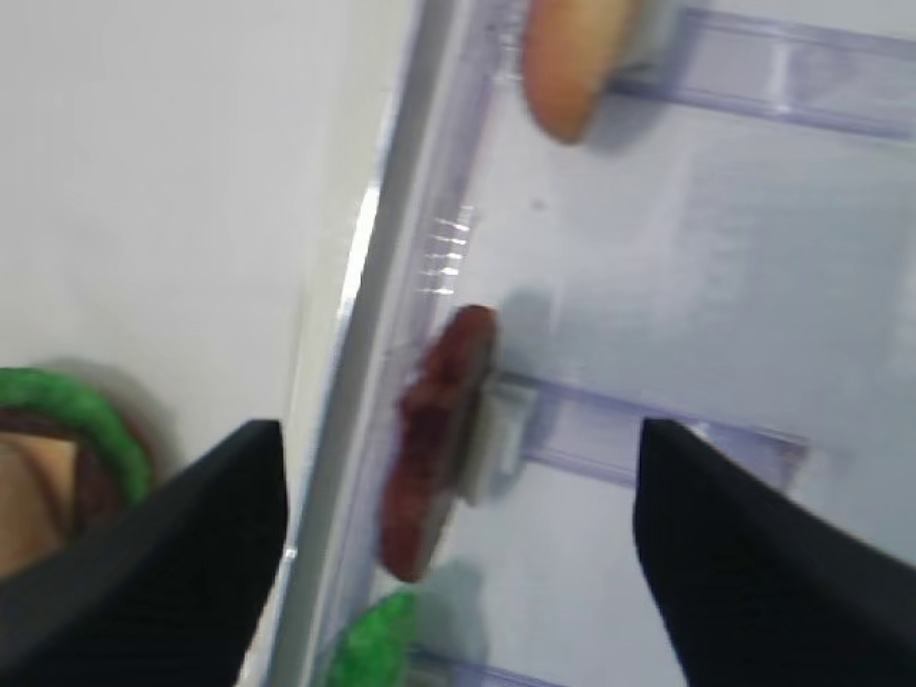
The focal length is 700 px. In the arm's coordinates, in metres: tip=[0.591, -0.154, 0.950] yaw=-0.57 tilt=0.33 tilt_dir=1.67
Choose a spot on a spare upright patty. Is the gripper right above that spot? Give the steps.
Spare upright patty: at (437, 445)
Going straight down, the gripper lands at: (541, 337)
Gap right in the image ~ -0.021 m
Gap up in the image ~ -0.018 m
Image right, in the arm's axes = (cos(yaw), sin(yaw)) = (cos(-0.57), sin(-0.57)) = (0.842, -0.540)
Image up, in the arm's axes = (-sin(yaw), cos(yaw)) = (0.540, 0.842)
Move = gap right * image right + gap up * image up = -0.021 * (0.842, -0.540) + (-0.018) * (0.540, 0.842) = (-0.027, -0.004) m
Goal = tip + move = (0.591, -0.154) + (-0.027, -0.004) = (0.564, -0.158) m
Length of the move = sqrt((-0.027)**2 + (-0.004)**2) = 0.027 m
Lined up (within 0.02 m)? 0.027 >= 0.02, so no
